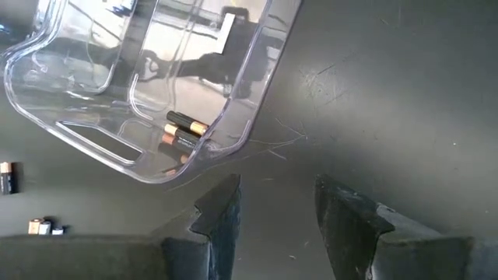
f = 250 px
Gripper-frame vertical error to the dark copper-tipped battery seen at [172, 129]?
down: 21 mm
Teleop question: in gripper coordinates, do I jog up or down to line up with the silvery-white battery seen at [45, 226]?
down
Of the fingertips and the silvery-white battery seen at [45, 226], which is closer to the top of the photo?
the fingertips
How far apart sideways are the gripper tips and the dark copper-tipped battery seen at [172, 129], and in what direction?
left: 88 mm
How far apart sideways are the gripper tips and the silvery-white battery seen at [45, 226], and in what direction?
left: 261 mm
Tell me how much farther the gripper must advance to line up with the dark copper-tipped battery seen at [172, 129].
143 mm
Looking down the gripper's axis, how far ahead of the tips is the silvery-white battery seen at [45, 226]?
153 mm
